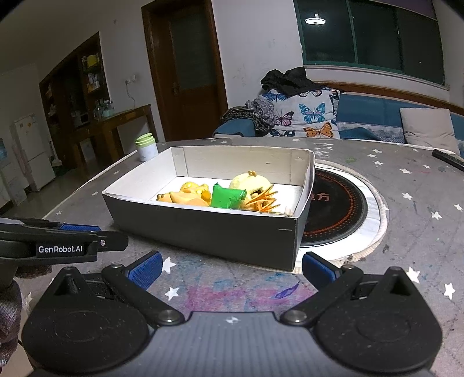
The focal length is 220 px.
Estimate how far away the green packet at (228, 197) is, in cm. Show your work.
Physical span ≈ 4.1 cm
Endpoints: (212, 194), (244, 200)
Span in pixels = sqrt((244 - 212)^2 + (200 - 194)^2) = 33 px
Depth = focal length * physical span / span in pixels = 220 * 4.1 / 33 = 27.3 cm
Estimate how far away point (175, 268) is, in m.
0.241
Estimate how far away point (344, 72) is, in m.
1.823
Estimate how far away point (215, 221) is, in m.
0.212
